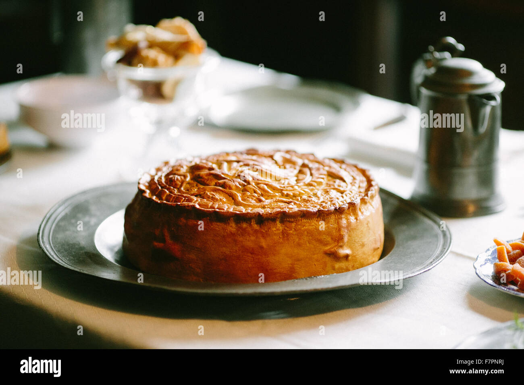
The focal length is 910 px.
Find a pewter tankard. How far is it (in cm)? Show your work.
Location: (457, 134)
Endpoints: (452, 38), (461, 216)
Span in pixels = √((461 − 452)² + (216 − 38)²) = 178 px
Physical span ≈ 19.6 cm
Distance from the camera = focal length × physical span ÷ span in pixels = 910 × 19.6 ÷ 178 = 100.2 cm
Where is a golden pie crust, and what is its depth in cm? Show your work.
Location: (254, 218)
Endpoints: (125, 222), (380, 214)
Span in pixels = √((380 − 125)² + (222 − 214)²) = 255 px
Physical span ≈ 24.1 cm
Distance from the camera = focal length × physical span ÷ span in pixels = 910 × 24.1 ÷ 255 = 86.0 cm
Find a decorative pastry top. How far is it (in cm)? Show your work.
Location: (260, 185)
Endpoints: (138, 183), (377, 187)
Span in pixels = √((377 − 138)² + (187 − 183)²) = 239 px
Physical span ≈ 23.8 cm
Distance from the camera = focal length × physical span ÷ span in pixels = 910 × 23.8 ÷ 239 = 90.6 cm
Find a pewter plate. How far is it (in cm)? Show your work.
Location: (107, 255)
Endpoints: (38, 239), (447, 252)
Span in pixels = √((447 − 38)² + (252 − 239)²) = 409 px
Physical span ≈ 40.9 cm
Distance from the camera = focal length × physical span ÷ span in pixels = 910 × 40.9 ÷ 409 = 91.0 cm
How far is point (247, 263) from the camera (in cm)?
82.8
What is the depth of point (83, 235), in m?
0.932
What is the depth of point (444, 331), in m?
0.801
